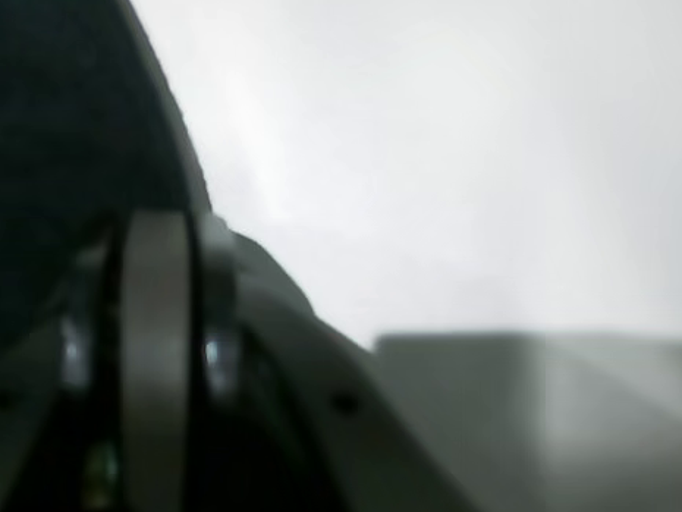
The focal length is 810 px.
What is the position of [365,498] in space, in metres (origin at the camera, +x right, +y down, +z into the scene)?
(0.002, 0.021, 0.071)

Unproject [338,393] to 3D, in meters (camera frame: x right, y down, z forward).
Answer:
(-0.001, 0.015, 0.086)

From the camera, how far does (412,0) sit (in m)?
0.12

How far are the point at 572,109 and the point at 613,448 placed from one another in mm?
45

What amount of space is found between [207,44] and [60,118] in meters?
0.03

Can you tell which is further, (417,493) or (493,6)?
(493,6)

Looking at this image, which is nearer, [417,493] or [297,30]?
[417,493]

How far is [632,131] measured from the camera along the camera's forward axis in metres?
0.12

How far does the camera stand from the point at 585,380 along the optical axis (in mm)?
115

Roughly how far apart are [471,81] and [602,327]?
1.46 inches

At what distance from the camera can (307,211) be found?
0.12m

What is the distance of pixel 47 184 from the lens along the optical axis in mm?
120

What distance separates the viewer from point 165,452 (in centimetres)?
9.3

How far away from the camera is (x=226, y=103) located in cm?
12.0

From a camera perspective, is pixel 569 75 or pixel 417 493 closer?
pixel 417 493

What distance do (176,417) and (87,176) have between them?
46 mm

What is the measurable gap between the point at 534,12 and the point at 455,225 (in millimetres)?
29

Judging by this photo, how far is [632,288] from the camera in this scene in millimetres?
114

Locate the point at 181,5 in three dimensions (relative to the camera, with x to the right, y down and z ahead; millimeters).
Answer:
(-24, -37, 120)

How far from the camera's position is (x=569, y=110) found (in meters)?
0.12

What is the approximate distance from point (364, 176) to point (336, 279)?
0.01 metres
